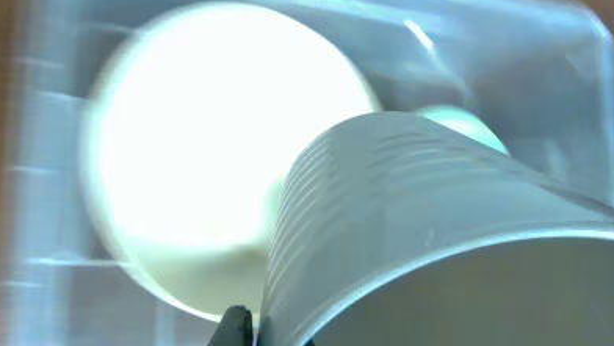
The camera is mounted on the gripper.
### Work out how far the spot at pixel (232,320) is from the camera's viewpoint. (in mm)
Roughly 86 millimetres.

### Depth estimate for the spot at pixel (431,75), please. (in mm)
Roughly 477 millimetres.

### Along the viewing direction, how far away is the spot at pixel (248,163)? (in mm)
Roughly 377 millimetres.

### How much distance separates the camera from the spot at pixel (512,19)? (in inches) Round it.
Roughly 15 inches.

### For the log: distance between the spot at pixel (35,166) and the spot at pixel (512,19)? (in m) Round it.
Roughly 0.33 metres.

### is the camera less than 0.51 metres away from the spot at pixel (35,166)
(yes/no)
Yes.

